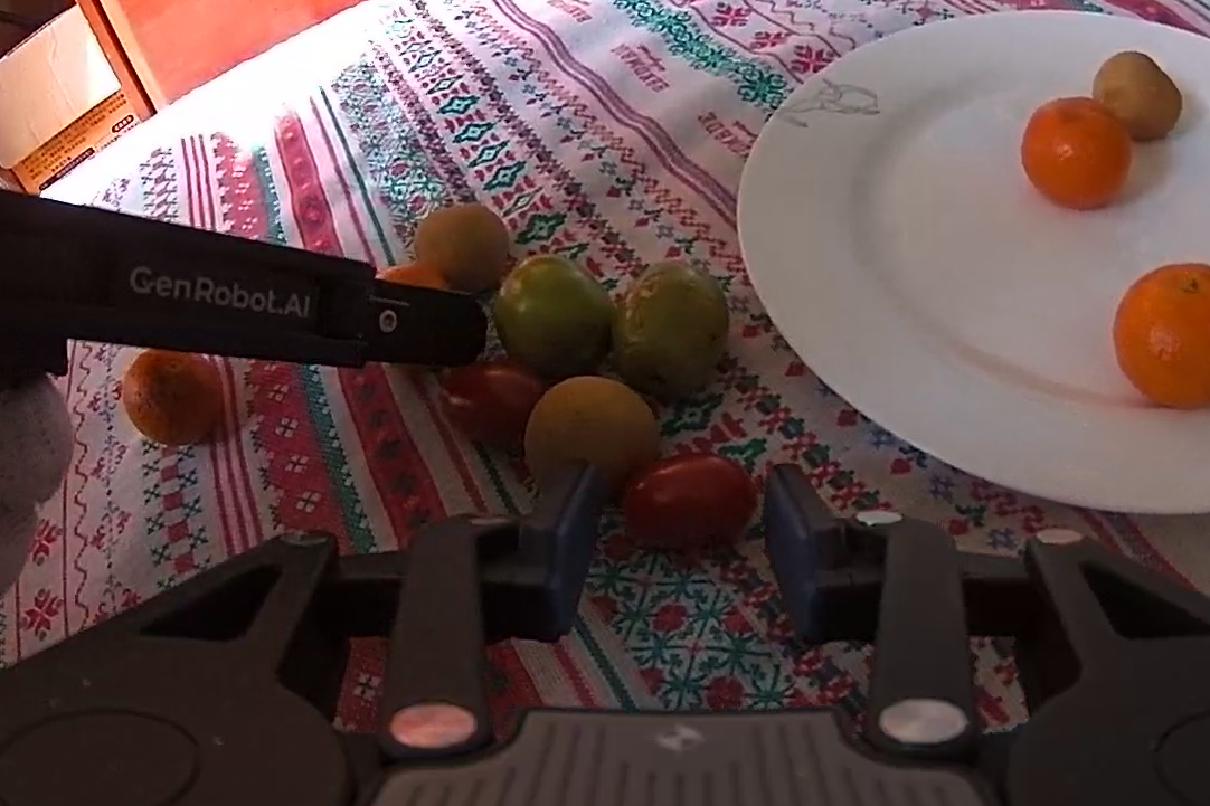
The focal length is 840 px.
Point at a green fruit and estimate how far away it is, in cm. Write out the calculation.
Position in the image: (554, 313)
Opposite edges: (500, 288), (609, 345)
Span in the image = √((609 − 500)² + (345 − 288)²) = 123 px
True span ≈ 3.0 cm
Depth = focal length × true span ÷ span in the image = 840 × 3.0 ÷ 123 = 20.5 cm
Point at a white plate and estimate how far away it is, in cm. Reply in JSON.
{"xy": [945, 297], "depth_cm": 19.5}
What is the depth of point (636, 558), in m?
0.167
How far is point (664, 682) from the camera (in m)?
0.143
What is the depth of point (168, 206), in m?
0.315
